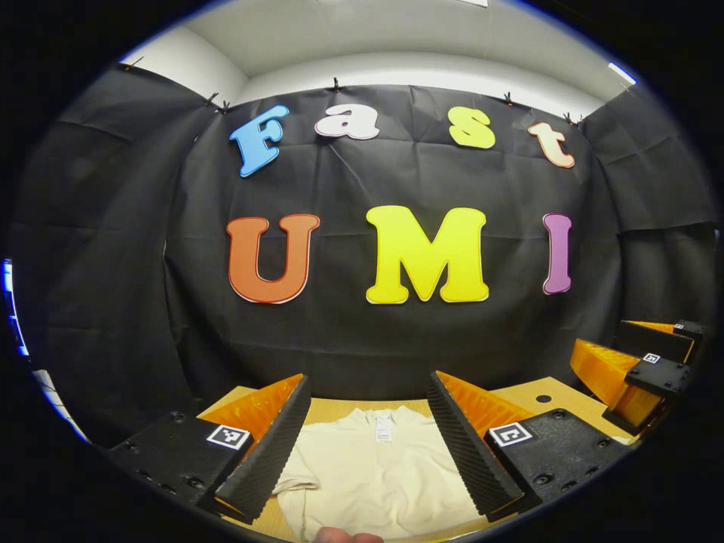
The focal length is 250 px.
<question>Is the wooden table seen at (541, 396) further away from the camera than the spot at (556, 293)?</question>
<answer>No.</answer>
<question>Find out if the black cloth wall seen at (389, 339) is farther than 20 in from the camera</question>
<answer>Yes.</answer>
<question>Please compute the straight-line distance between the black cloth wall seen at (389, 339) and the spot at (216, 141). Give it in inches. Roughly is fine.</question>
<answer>Best guess: 40 in.</answer>
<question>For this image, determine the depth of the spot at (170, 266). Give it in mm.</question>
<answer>The depth is 640 mm.</answer>
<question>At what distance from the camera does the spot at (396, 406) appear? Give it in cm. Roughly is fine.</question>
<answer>56 cm or so.</answer>
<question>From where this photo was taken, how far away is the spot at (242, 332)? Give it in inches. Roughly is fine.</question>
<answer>Close to 26 in.</answer>
